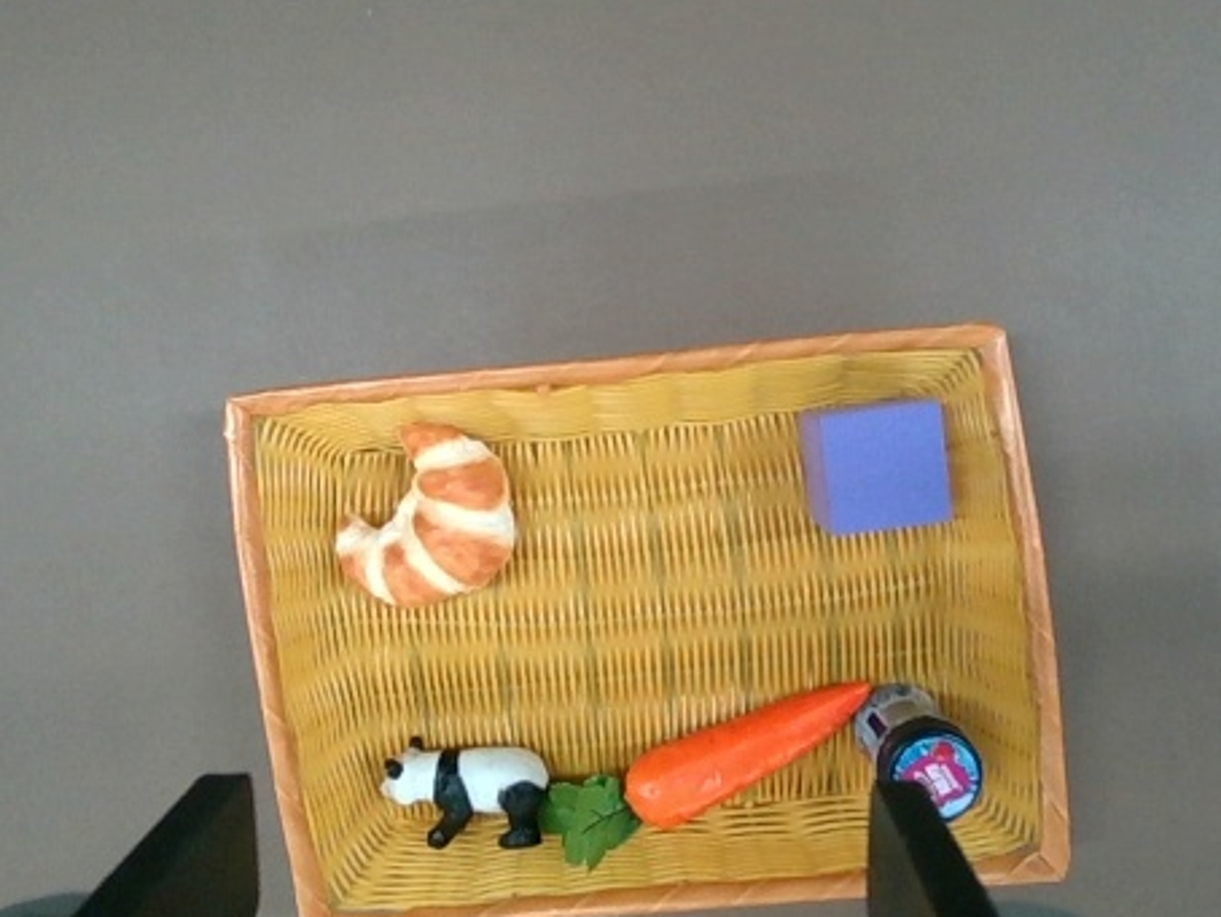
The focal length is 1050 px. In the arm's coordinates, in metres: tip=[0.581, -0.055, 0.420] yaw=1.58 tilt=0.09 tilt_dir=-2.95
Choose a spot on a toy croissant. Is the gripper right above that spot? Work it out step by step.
Toy croissant: pixel (447, 536)
Where the gripper would land: (624, 561)
Error right in the picture ≈ -0.089 m
Error up in the picture ≈ 0.020 m
Picture right, in the arm's axes = (cos(yaw), sin(yaw)) = (cos(1.58), sin(1.58)) = (-0.009, 1.000)
Picture up, in the arm's axes = (-sin(yaw), cos(yaw)) = (-1.000, -0.009)
Move = error right × picture right + error up × picture up = -0.089 × (-0.009, 1.000) + 0.020 × (-1.000, -0.009) = (-0.019, -0.089) m
New position = tip + move = (0.581, -0.055) + (-0.019, -0.089) = (0.562, -0.144) m
Distance to move = √((-0.019)² + (-0.089)²) = 0.091 m
Lined up (within 0.02 m)? 0.091 ≥ 0.02, so no
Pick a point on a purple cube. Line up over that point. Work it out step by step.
Purple cube: pixel (878, 455)
Where the gripper would land: (624, 561)
Error right in the picture ≈ 0.128 m
Error up in the picture ≈ 0.057 m
Picture right, in the arm's axes = (cos(yaw), sin(yaw)) = (cos(1.58), sin(1.58)) = (-0.009, 1.000)
Picture up, in the arm's axes = (-sin(yaw), cos(yaw)) = (-1.000, -0.009)
Move = error right × picture right + error up × picture up = 0.128 × (-0.009, 1.000) + 0.057 × (-1.000, -0.009) = (-0.058, 0.127) m
New position = tip + move = (0.581, -0.055) + (-0.058, 0.127) = (0.523, 0.072) m
Distance to move = √((-0.058)² + 0.127²) = 0.140 m
Lined up already (within 0.02 m)? 0.140 ≥ 0.02, so no
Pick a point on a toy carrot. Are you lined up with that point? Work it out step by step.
Toy carrot: pixel (700, 770)
Where the gripper would land: (624, 561)
Error right in the picture ≈ 0.039 m
Error up in the picture ≈ -0.108 m
Picture right, in the arm's axes = (cos(yaw), sin(yaw)) = (cos(1.58), sin(1.58)) = (-0.009, 1.000)
Picture up, in the arm's axes = (-sin(yaw), cos(yaw)) = (-1.000, -0.009)
Move = error right × picture right + error up × picture up = 0.039 × (-0.009, 1.000) + (-0.108) × (-1.000, -0.009) = (0.108, 0.040) m
New position = tip + move = (0.581, -0.055) + (0.108, 0.040) = (0.689, -0.015) m
Distance to move = √(0.108² + 0.040²) = 0.115 m
Lined up (within 0.02 m)? 0.115 ≥ 0.02, so no
